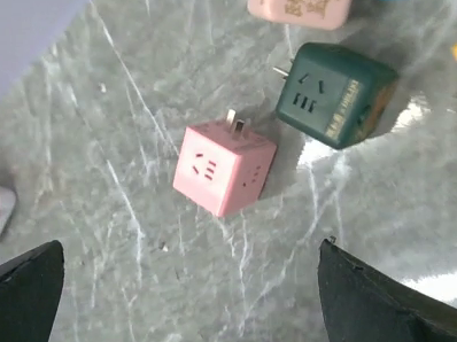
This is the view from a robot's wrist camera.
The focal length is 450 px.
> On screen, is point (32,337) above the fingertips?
No.
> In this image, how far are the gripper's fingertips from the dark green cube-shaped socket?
190 millimetres.
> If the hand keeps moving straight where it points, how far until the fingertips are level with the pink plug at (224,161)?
171 millimetres.
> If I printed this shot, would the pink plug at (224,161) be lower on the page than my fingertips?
No.
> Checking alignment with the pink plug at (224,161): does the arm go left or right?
Right.
